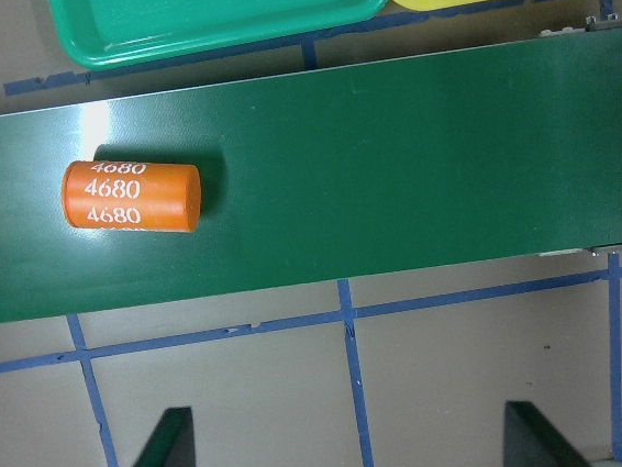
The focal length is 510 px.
From the lens, the spot at pixel (129,191) is about 335mm away.
Going straight from the spot at pixel (79,24) to the spot at pixel (129,191) covers 154mm.
From the viewpoint of this photo, the spot at pixel (389,275) is 448mm away.
From the viewpoint of this photo, the spot at pixel (79,24) is 387mm away.
Of the spot at pixel (111,73) and the spot at pixel (512,69), the one farther from the camera is the spot at pixel (111,73).
